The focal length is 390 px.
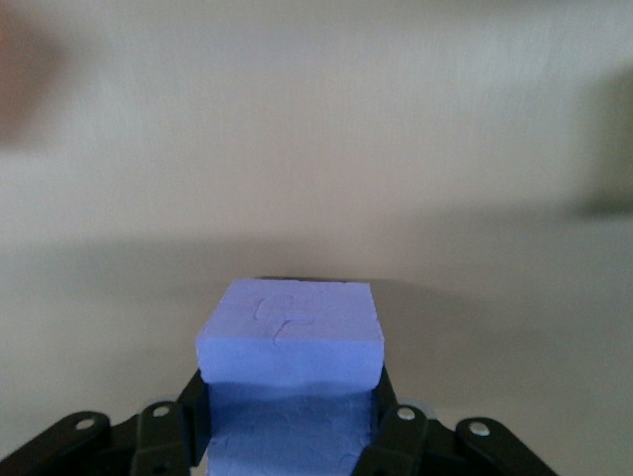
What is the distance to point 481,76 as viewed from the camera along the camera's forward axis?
0.172 meters

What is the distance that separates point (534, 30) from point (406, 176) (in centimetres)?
8.2

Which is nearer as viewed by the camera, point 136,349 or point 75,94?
point 75,94

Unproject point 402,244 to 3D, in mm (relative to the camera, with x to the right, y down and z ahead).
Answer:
(41, 3, 187)

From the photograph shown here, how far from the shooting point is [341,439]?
12.7cm

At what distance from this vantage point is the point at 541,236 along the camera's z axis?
0.608 feet

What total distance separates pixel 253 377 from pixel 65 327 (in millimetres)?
132

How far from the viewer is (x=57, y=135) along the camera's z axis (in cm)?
17.9

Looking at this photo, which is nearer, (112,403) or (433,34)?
(433,34)

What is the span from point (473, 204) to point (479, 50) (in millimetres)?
68

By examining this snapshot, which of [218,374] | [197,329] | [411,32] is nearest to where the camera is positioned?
[218,374]

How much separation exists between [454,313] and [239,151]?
0.131m

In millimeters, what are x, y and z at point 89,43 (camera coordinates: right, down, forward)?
(-100, -86, 171)

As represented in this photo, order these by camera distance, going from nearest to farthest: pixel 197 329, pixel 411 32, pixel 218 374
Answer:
pixel 218 374, pixel 411 32, pixel 197 329

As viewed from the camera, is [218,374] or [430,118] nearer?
[218,374]

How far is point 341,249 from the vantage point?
0.617 feet

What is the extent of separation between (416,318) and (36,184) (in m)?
0.195

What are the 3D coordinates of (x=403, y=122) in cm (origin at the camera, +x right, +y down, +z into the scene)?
(3.9, -5.2, 17.6)

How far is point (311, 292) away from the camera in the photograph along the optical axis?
0.161 m

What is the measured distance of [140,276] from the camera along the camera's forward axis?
19.2 centimetres

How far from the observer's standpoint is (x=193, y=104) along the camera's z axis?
0.577 feet

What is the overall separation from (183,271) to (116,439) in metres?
0.094

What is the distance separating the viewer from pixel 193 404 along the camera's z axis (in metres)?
0.122
